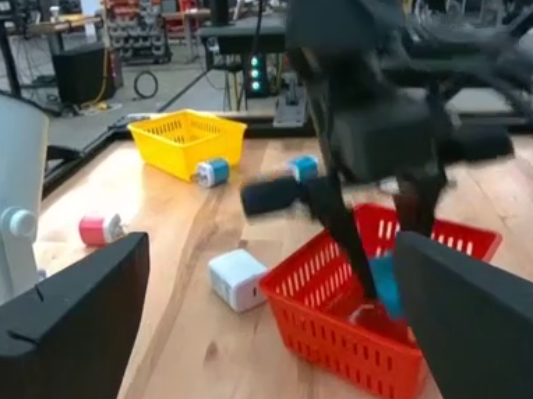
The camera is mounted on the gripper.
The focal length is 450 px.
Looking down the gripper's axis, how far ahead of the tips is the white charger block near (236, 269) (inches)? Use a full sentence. Measured along the approach axis, the fingertips are short of the white charger block near (236, 269) by 8.6 inches.
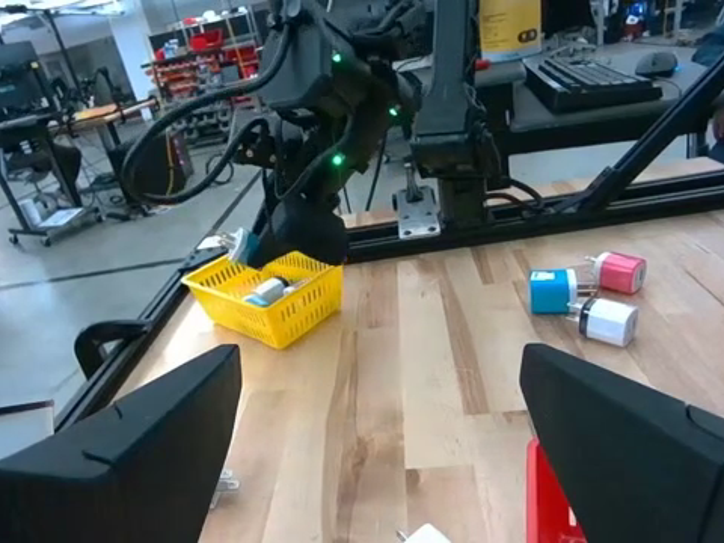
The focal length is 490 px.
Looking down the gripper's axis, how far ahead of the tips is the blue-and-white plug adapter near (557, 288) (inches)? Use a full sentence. Measured along the approach axis, the fingertips are short of the blue-and-white plug adapter near (557, 288) by 11.4 inches.
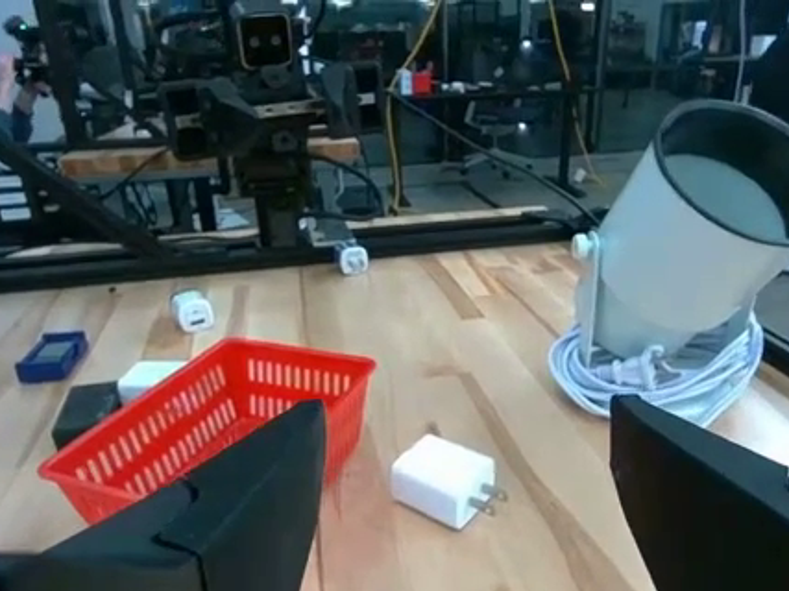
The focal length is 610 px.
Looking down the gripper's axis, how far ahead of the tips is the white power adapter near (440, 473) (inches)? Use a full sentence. Measured along the approach axis, the fingertips are short of the white power adapter near (440, 473) by 6.9 inches.
